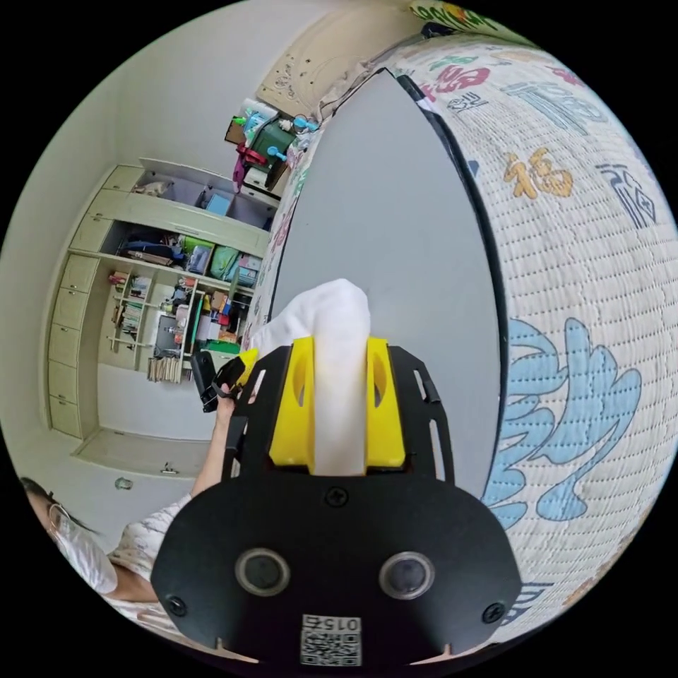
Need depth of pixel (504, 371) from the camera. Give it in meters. 0.149 m
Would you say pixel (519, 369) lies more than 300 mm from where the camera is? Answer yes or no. No
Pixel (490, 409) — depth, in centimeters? 15.4 cm
